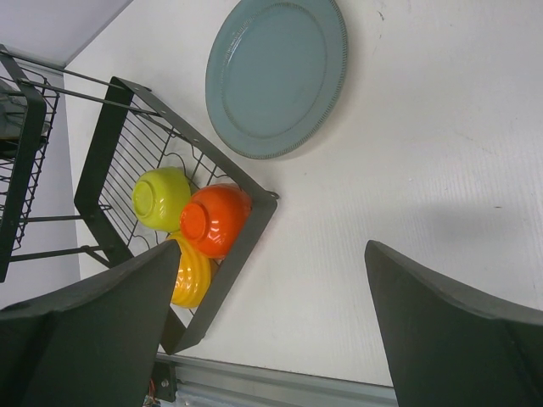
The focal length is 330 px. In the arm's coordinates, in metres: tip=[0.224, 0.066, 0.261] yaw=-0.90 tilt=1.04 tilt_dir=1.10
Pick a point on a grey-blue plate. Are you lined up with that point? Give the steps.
Grey-blue plate: pixel (277, 63)
Going straight down, the gripper lands at: (410, 226)
Offset right in the picture ~ -0.151 m
Offset up in the picture ~ 0.208 m
Picture right, in the arm's axes = (cos(yaw), sin(yaw)) = (cos(-0.90), sin(-0.90)) = (0.622, -0.783)
Picture up, in the arm's axes = (-sin(yaw), cos(yaw)) = (0.783, 0.622)
Move = offset right * picture right + offset up * picture up = -0.151 * (0.622, -0.783) + 0.208 * (0.783, 0.622) = (0.069, 0.248) m
Goal = tip + move = (0.224, 0.066) + (0.069, 0.248) = (0.293, 0.314) m
Length of the move = sqrt(0.069**2 + 0.248**2) = 0.257 m
Lined up (within 0.02 m)? 0.257 >= 0.02, so no
